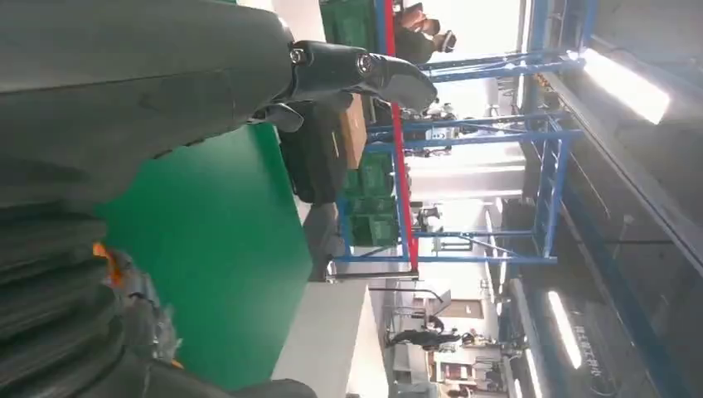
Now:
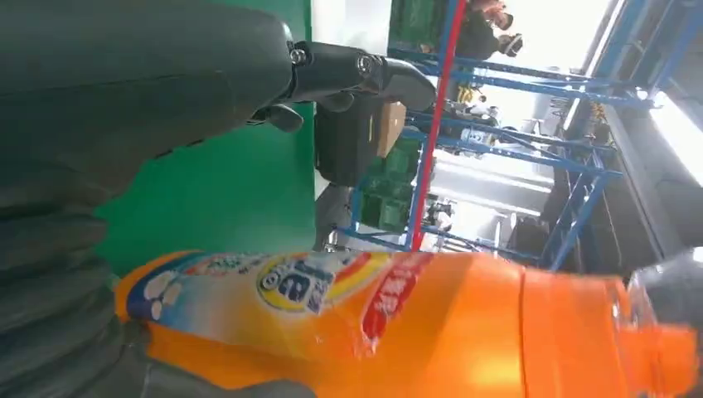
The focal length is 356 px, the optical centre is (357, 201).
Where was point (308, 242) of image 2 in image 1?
[305, 269]
